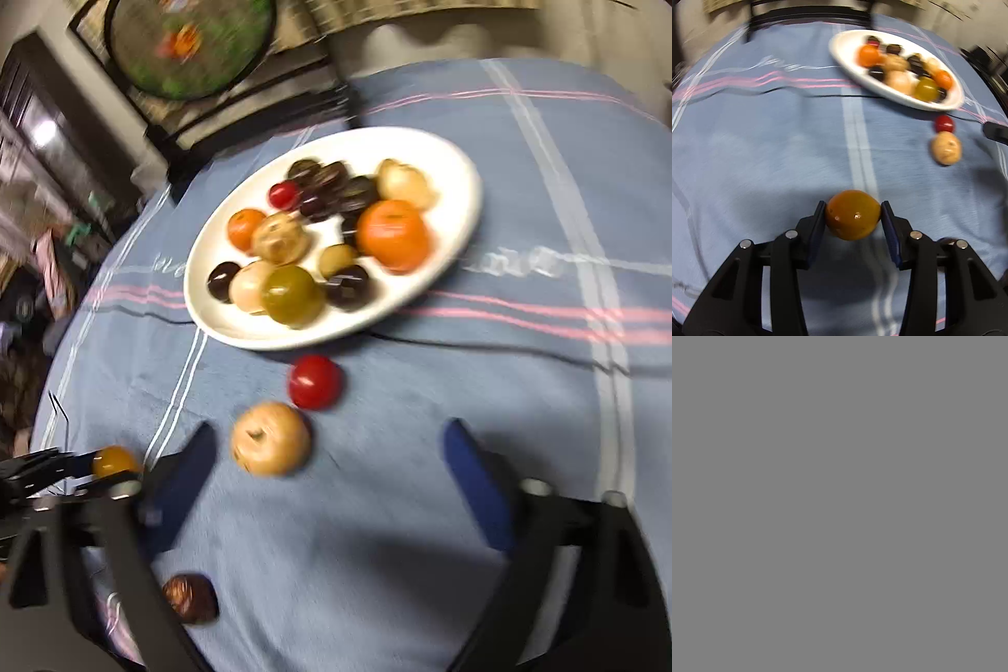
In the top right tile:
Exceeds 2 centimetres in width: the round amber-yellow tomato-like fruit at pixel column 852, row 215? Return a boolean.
true
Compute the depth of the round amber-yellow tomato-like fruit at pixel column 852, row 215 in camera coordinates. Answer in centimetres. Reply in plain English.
The round amber-yellow tomato-like fruit at pixel column 852, row 215 is at a depth of 9.9 centimetres.
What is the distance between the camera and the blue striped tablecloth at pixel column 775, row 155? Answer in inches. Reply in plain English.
From where the picture was taken, the blue striped tablecloth at pixel column 775, row 155 is about 5.8 inches away.
